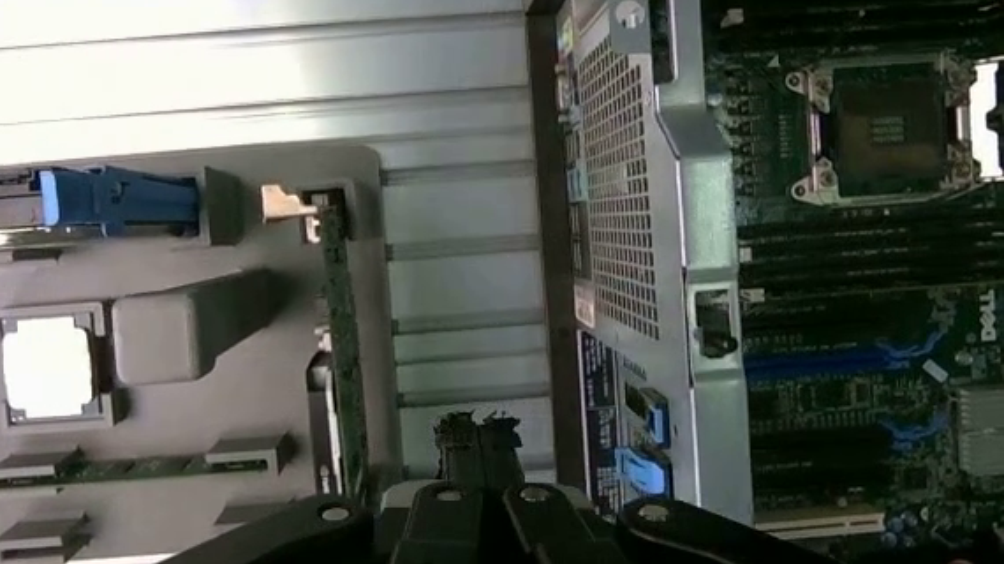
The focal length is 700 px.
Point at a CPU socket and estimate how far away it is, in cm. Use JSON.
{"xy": [888, 117], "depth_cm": 35.0}
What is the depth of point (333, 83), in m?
0.37
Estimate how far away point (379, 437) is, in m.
0.37
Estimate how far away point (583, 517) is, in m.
0.11
